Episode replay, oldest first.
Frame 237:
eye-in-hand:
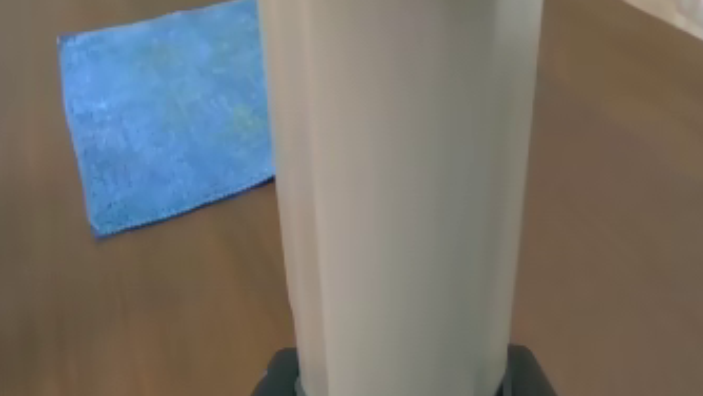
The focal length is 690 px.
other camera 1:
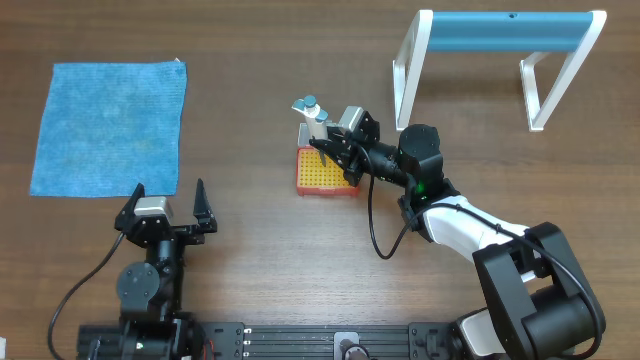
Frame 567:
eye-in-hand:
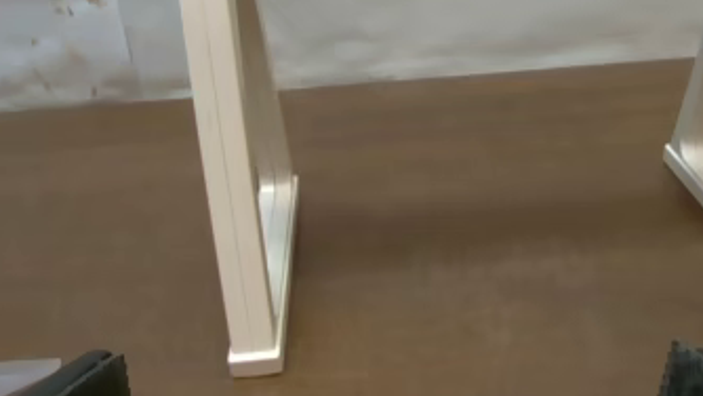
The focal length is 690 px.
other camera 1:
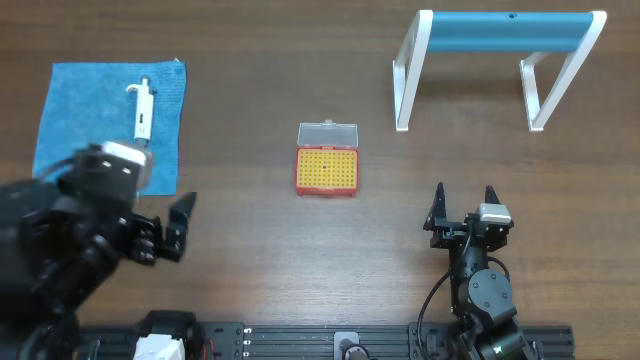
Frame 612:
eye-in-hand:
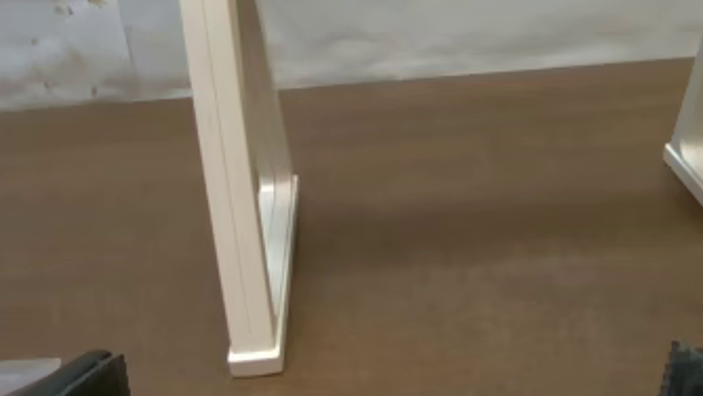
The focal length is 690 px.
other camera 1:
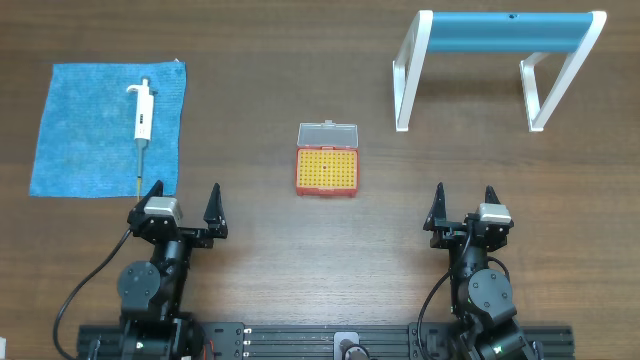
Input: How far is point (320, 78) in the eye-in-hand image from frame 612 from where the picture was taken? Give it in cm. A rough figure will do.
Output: Depth: 65 centimetres.
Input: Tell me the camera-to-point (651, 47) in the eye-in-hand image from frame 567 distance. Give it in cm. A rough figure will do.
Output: Maybe 63 centimetres.
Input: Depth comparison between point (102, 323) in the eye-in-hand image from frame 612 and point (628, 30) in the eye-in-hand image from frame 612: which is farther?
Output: I think point (628, 30) in the eye-in-hand image from frame 612.
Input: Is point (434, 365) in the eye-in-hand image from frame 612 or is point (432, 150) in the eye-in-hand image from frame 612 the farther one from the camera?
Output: Point (432, 150) in the eye-in-hand image from frame 612 lies farther out.
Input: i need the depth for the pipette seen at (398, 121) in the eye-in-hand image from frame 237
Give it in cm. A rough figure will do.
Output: Around 6 centimetres.
